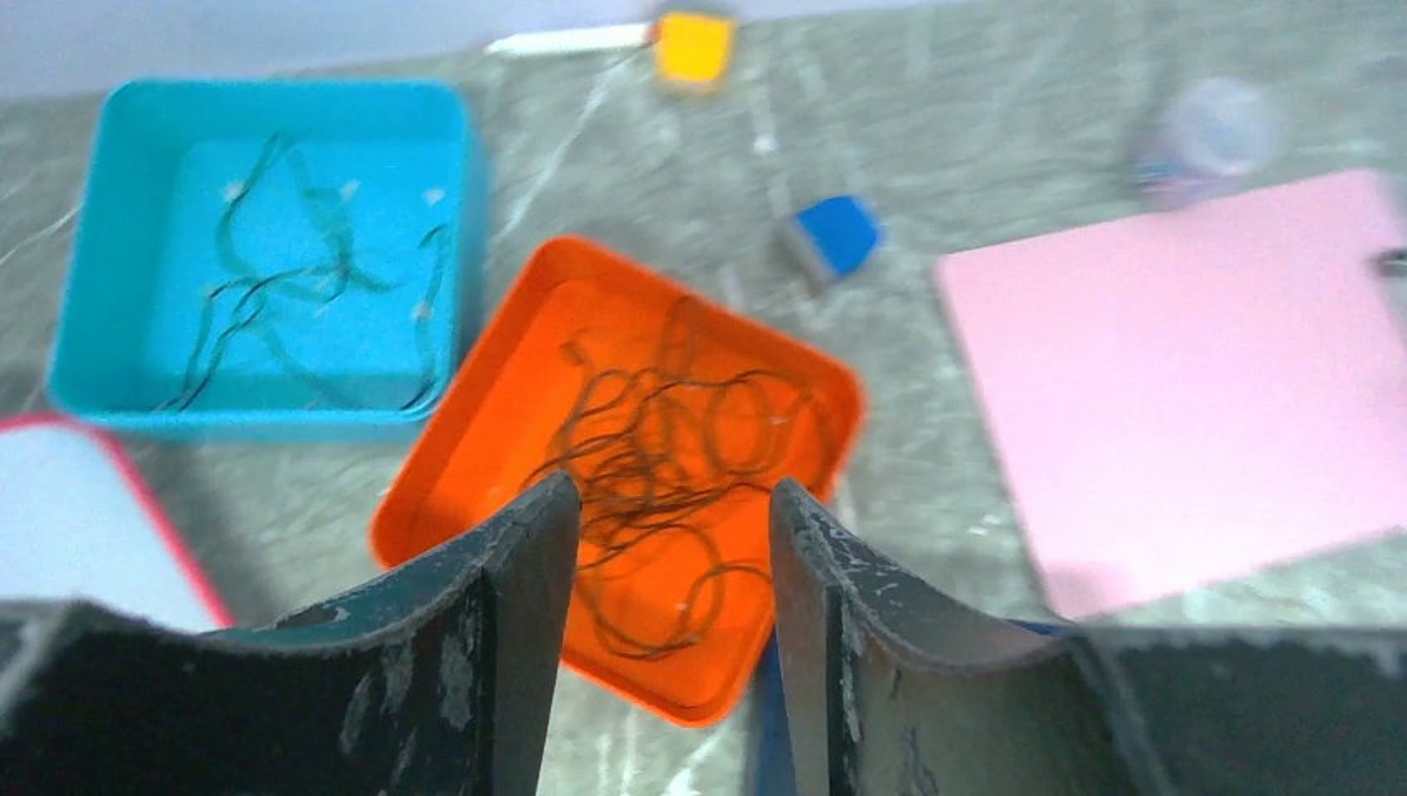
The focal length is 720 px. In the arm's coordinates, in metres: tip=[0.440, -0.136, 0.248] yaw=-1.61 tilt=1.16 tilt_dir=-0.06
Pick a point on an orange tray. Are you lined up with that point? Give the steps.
Orange tray: pixel (588, 299)
Where the gripper would land, going straight down: (664, 558)
Gap right in the picture: about -0.047 m
Gap up in the picture: about 0.144 m
Picture right, in the arm's axes = (cos(yaw), sin(yaw)) = (cos(-1.61), sin(-1.61)) = (-0.039, -0.999)
Picture up, in the arm's axes = (-sin(yaw), cos(yaw)) = (0.999, -0.039)
Move = gap right * picture right + gap up * picture up = -0.047 * (-0.039, -0.999) + 0.144 * (0.999, -0.039) = (0.146, 0.041) m
New position = tip + move = (0.440, -0.136) + (0.146, 0.041) = (0.586, -0.095) m
Distance to move = sqrt(0.146^2 + 0.041^2) = 0.152 m
Lined up (within 0.02 m)? 0.152 >= 0.02, so no
